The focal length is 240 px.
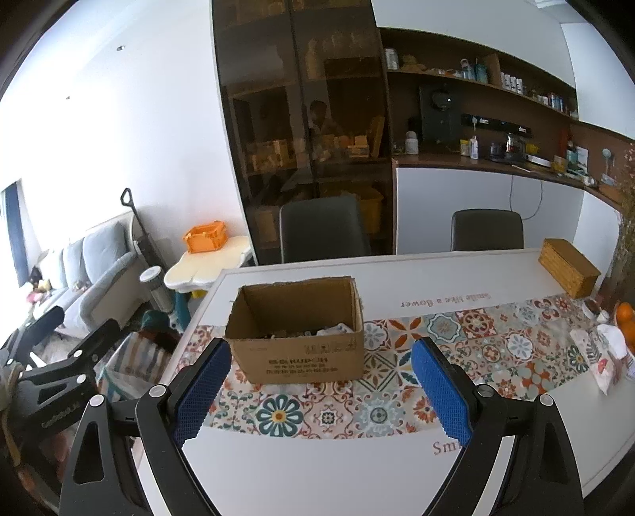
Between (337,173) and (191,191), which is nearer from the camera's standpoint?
(337,173)

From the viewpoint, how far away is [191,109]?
4.176 feet

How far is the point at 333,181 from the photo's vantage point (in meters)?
1.320

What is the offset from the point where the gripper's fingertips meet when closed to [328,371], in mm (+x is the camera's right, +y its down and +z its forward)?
(13, 143, 293)

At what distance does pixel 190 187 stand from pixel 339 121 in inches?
46.99

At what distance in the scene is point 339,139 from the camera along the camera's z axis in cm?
123.4

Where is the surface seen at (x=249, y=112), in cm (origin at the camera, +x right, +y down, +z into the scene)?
(-37.8, -84.5, 104.8)

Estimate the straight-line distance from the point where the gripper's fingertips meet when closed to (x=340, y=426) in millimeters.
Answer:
334

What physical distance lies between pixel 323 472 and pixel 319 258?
0.900 metres

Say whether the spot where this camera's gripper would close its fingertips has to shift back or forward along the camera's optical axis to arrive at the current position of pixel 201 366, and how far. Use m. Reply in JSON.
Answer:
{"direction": "back", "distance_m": 0.041}

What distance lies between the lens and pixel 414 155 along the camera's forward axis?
116.1 centimetres

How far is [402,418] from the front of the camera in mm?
361

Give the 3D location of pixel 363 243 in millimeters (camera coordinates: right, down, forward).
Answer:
(191, -134, 1094)

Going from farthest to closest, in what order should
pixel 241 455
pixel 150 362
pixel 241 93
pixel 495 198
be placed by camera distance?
pixel 495 198, pixel 241 93, pixel 150 362, pixel 241 455

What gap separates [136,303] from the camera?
5.543 ft

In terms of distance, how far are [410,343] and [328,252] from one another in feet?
2.204

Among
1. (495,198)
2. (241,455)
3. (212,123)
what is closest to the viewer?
(241,455)

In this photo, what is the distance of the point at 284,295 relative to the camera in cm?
50.1

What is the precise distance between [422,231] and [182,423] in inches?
51.75

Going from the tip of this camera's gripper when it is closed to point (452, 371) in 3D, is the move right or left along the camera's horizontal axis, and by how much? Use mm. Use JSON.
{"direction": "right", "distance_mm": 52}

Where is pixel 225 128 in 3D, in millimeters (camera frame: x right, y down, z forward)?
(-498, -757, 1041)

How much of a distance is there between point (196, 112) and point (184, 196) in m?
0.666

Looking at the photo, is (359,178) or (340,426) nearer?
(340,426)

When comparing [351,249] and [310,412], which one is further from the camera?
[351,249]

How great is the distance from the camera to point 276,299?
508 mm

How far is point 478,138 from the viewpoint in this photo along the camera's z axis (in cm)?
120.8

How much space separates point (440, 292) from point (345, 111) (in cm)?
106.7
